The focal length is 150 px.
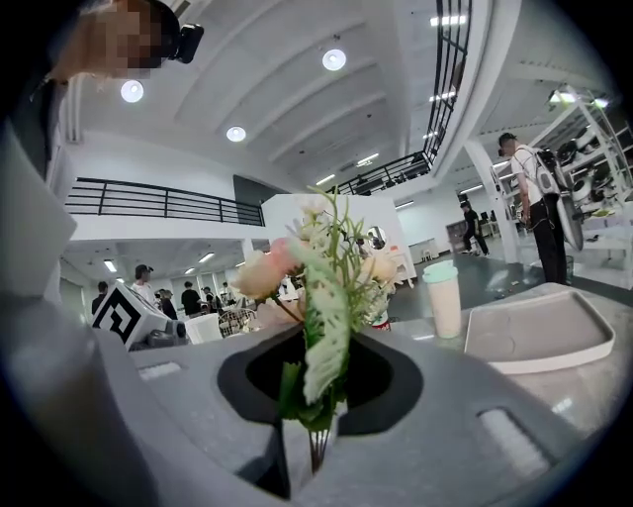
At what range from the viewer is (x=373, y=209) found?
11.328 feet

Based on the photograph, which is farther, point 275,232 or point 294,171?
point 294,171

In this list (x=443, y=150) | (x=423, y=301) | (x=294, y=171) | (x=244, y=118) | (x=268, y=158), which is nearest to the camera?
(x=423, y=301)

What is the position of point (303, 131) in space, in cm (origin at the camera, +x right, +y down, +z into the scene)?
(-65.7, -464.7, 502.5)

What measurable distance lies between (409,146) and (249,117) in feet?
22.298

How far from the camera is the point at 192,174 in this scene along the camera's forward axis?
3190 mm

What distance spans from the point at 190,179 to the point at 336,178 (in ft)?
24.160

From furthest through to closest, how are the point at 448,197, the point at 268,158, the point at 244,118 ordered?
the point at 268,158 > the point at 448,197 > the point at 244,118

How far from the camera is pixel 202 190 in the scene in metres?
3.430

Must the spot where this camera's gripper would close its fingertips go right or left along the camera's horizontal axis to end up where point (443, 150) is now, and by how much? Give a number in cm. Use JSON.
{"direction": "right", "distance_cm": 295.6}

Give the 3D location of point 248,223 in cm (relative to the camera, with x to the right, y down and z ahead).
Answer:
(-236.3, -84.4, 467.9)

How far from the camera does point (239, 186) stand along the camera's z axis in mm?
4788

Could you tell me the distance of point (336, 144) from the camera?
19.674 feet

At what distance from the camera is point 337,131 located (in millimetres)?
5302

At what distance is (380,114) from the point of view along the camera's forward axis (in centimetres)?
456.4

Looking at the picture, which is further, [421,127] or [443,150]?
[421,127]

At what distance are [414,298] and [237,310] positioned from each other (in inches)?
121.97

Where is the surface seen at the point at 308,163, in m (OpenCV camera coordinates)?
(-0.583, -4.249, 6.917)

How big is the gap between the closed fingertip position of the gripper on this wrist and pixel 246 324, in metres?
1.824

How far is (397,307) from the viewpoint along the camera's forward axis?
7.728ft

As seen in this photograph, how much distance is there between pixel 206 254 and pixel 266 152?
4781mm

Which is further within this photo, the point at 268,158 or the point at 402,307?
the point at 268,158

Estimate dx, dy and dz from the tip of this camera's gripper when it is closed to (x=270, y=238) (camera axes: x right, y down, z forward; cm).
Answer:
(-164.7, -40.6, 477.9)

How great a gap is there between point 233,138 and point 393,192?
5.233 meters

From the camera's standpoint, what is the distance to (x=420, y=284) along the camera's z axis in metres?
2.981

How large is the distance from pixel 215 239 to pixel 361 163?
7.870 m

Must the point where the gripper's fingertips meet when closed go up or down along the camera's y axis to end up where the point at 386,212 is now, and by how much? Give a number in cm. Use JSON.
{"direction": "up", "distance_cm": 90.7}
